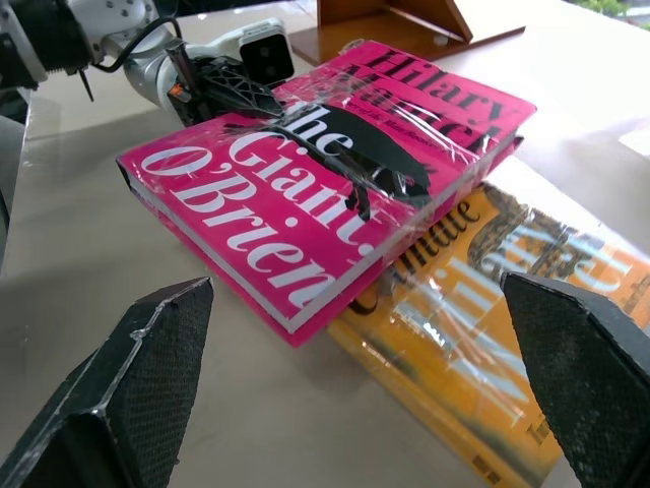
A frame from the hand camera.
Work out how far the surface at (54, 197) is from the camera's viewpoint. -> Around 32.0 centimetres
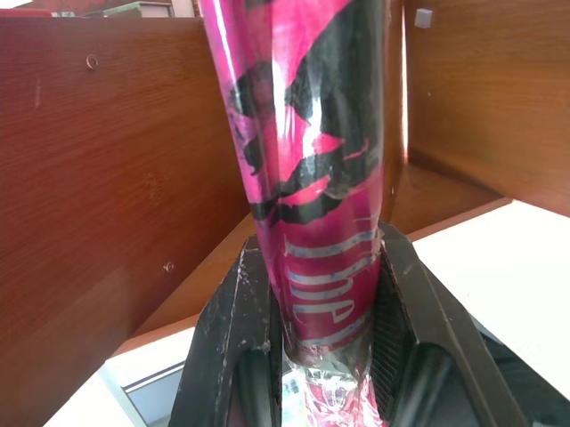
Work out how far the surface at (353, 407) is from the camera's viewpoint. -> Around 8.0 centimetres
